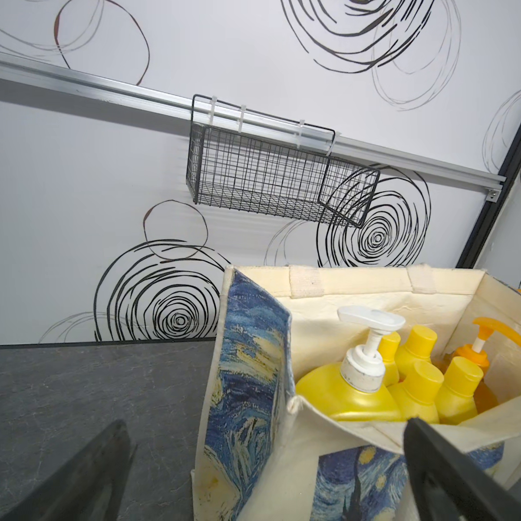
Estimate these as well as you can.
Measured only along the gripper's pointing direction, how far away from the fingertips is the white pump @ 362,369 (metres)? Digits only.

0.121

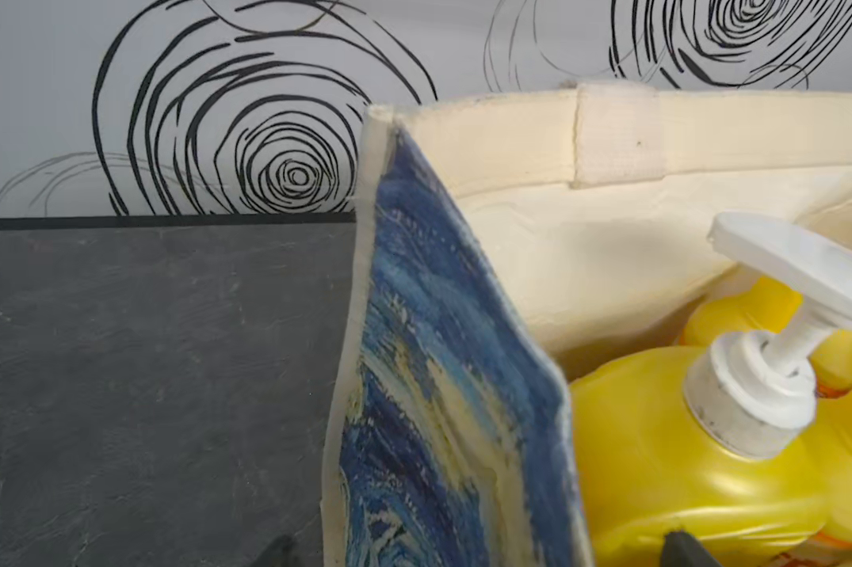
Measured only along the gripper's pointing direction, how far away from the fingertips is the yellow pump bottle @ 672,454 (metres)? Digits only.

0.065

